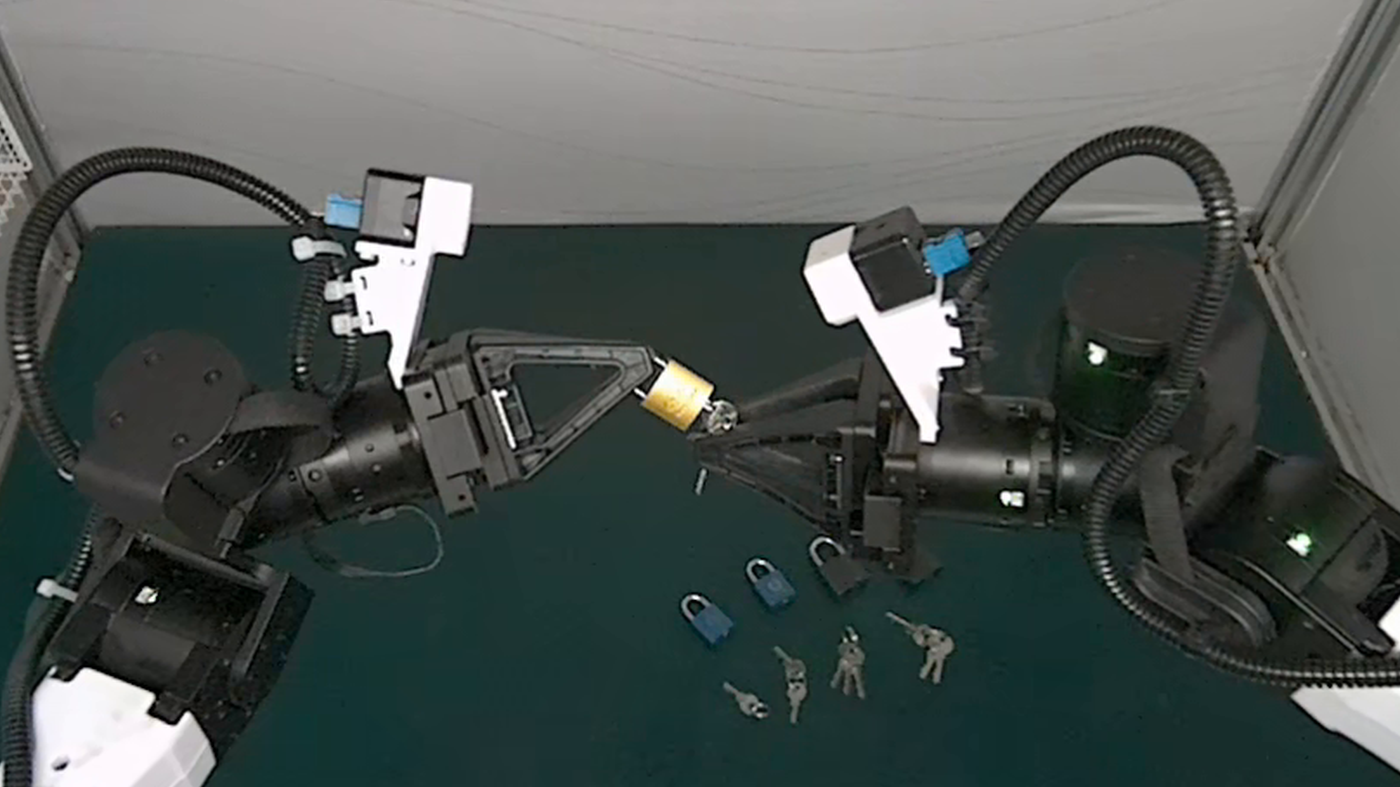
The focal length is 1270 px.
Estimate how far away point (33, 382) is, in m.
0.45
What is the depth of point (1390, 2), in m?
1.06
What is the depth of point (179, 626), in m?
0.52
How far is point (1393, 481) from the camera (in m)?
1.11
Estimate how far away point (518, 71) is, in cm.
112.8
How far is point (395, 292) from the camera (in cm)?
55.0
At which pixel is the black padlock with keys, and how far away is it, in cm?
(844, 574), 100.0 cm
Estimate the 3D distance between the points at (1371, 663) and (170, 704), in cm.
44.5
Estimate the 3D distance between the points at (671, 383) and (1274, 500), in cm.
24.8
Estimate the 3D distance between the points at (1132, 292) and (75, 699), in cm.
43.7
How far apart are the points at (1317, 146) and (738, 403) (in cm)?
86.9
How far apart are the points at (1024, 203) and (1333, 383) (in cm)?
87.9
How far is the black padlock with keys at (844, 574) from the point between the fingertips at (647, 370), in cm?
49.0
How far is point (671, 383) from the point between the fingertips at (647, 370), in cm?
1.3
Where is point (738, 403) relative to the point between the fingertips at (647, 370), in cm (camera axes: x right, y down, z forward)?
4.2, 1.5, 1.0
